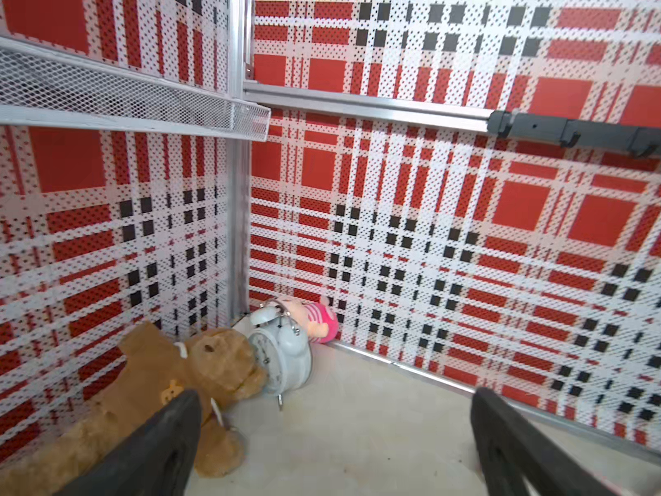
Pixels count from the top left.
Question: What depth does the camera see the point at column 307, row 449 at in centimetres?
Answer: 40.1

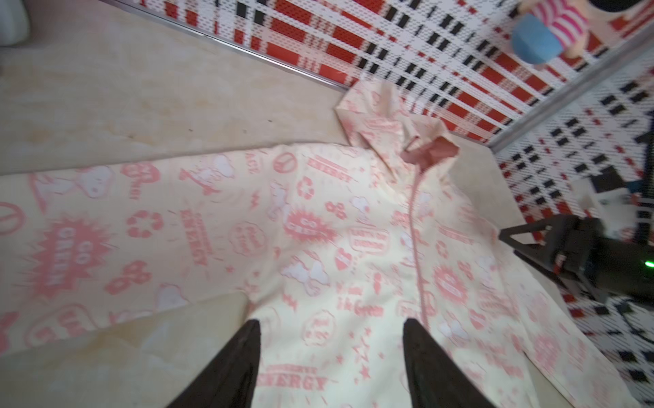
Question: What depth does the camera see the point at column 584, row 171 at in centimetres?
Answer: 54.9

